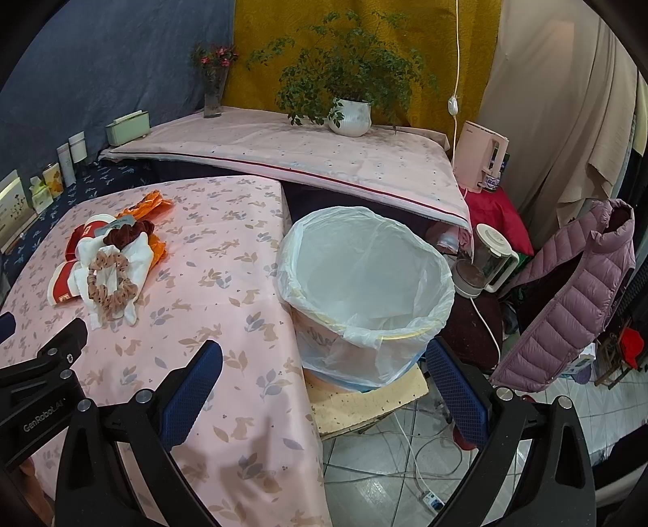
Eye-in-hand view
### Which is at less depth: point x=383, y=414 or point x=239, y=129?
Point x=383, y=414.

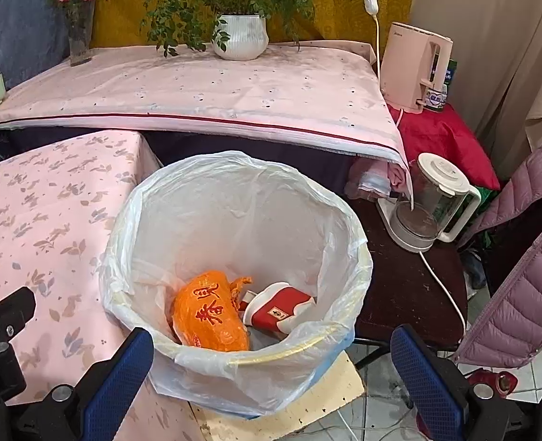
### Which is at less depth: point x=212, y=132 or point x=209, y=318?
Point x=209, y=318.

